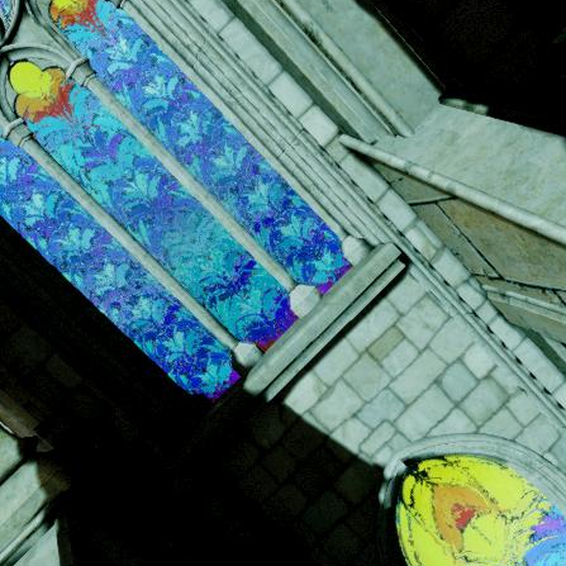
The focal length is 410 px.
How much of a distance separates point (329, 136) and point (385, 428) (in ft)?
9.31

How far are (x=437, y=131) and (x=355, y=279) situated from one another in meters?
1.37

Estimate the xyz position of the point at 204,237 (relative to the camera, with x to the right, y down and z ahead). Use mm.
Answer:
(-2301, -1360, 11630)

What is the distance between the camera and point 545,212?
2367 millimetres

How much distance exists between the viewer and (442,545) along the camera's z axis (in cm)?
1089

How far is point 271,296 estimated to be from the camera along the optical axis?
1212cm

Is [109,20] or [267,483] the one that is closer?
[267,483]

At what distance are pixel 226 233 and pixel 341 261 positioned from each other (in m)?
3.41

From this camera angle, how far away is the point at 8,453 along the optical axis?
10.1 feet

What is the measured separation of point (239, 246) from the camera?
11.8 m

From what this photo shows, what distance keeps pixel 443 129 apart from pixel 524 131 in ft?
1.75

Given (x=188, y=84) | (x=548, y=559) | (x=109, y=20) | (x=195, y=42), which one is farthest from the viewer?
(x=548, y=559)

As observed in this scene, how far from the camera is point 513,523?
10090 millimetres

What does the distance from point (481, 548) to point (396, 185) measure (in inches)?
406

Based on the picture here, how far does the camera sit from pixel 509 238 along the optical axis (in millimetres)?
2793

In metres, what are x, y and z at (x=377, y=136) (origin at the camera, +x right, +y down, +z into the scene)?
(0.77, -1.21, 3.28)

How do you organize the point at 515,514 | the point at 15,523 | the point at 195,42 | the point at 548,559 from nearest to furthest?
1. the point at 15,523
2. the point at 195,42
3. the point at 548,559
4. the point at 515,514

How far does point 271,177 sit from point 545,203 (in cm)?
779

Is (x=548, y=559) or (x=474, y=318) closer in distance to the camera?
(x=474, y=318)

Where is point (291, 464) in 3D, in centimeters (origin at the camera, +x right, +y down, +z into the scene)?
(8, 172, 403)

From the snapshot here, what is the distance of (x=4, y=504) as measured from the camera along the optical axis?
3062mm

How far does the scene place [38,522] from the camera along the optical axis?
9.55 ft

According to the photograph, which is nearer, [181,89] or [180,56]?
[180,56]
